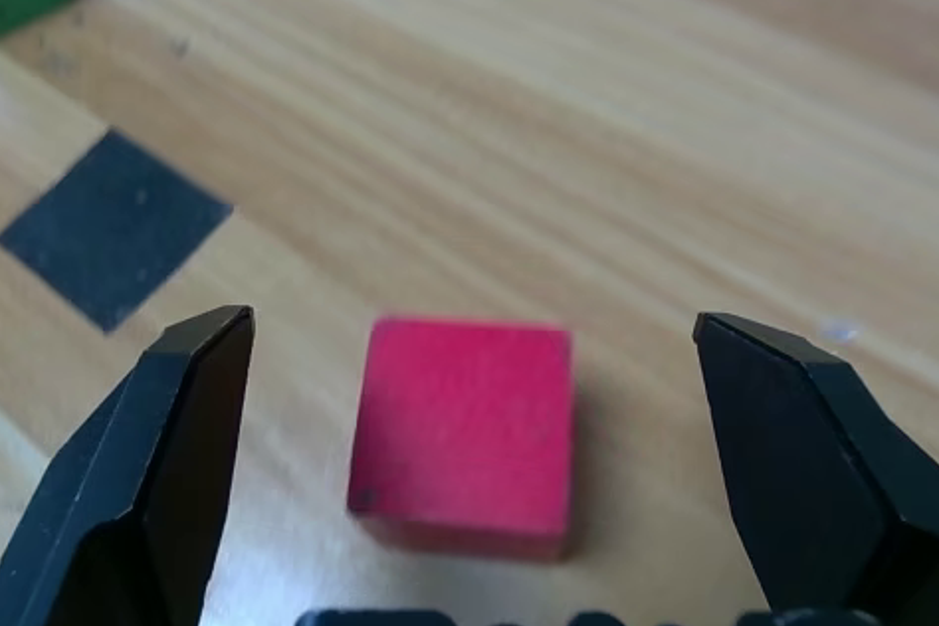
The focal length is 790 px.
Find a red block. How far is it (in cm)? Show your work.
Pixel: (464, 428)
Edges: (355, 429), (571, 444)
Span in the image = √((571 - 355)² + (444 - 429)²) = 217 px
Physical span ≈ 3.9 cm
Depth = focal length × physical span / span in the image = 790 × 3.9 / 217 = 14.2 cm
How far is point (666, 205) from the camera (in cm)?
20.3
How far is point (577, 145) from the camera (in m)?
0.217
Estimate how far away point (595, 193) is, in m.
0.208
